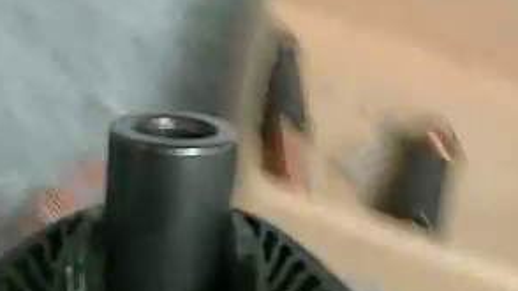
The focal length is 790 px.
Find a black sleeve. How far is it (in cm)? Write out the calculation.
Location: (168, 235)
Opposite edges: (101, 238), (222, 253)
Span in pixels = √((222 − 101)² + (253 − 238)²) = 122 px
Actual span ≈ 1.8 cm
Depth = focal length × actual span / span in pixels = 790 × 1.8 / 122 = 11.7 cm
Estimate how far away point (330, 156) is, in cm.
27.5
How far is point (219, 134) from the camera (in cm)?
11.9
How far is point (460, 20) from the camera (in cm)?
32.0
